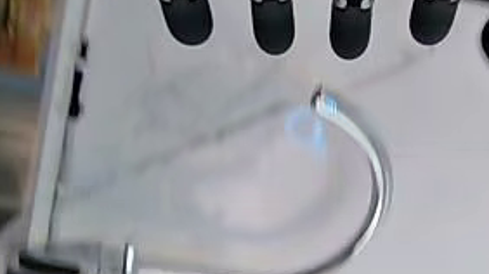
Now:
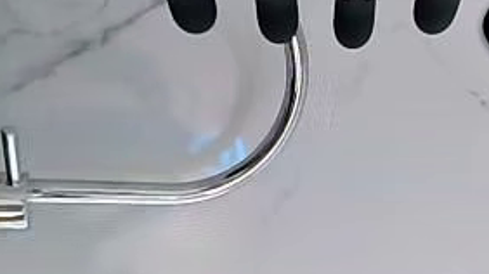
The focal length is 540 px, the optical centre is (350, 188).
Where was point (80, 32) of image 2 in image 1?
[200, 128]
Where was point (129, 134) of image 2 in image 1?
[222, 215]
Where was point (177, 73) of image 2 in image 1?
[272, 170]
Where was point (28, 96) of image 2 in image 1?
[148, 175]
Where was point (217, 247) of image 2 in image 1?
out of view
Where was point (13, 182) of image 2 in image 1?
out of view
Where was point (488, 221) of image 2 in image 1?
out of view
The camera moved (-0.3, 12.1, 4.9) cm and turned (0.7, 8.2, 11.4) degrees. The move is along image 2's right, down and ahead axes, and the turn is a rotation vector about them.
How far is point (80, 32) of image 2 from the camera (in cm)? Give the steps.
Same point in image 1: (200, 128)
Lens distortion: small
Corrected for the turn = (200, 128) rotated by (-0.7, -8.2, -11.4) degrees = (104, 172)
Parallax in y = 172 − 32 = 140 px
Pixels from centre = 172 − 188 = -16 px
Depth = (focal length × move down − pixels from centre × move ahead) ÷ parallax = (540 × 12.1 − (-16) × 4.9) ÷ 140 = (6534 − (-78.4)) ÷ 140 = 6612.4 ÷ 140 = 47.2 cm
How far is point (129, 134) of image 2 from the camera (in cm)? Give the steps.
Same point in image 1: (222, 215)
Lens distortion: small
Corrected for the turn = (222, 215) rotated by (-0.7, -8.2, -11.4) degrees = (146, 257)
Parallax in y = 257 − 134 = 123 px
Pixels from centre = 257 − 188 = 69 px
Depth = (focal length × move down − pixels from centre × move ahead) ÷ parallax = (540 × 12.1 − 69 × 4.9) ÷ 123 = (6534 − 338.1) ÷ 123 = 6195.9 ÷ 123 = 50.4 cm
